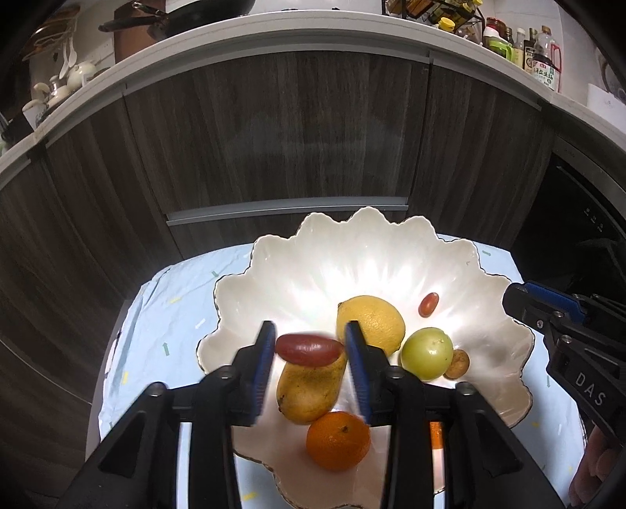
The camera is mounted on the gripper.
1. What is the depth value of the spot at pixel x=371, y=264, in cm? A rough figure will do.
approx. 27 centimetres
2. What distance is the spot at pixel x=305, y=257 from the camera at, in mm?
approx. 254 millimetres
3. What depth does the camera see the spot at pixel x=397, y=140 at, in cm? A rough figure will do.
approx. 41 centimetres
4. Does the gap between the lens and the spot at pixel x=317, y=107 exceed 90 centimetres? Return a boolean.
false
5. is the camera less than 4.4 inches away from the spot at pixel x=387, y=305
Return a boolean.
false
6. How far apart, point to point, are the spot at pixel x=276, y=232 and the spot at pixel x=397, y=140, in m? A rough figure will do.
approx. 0.34 metres
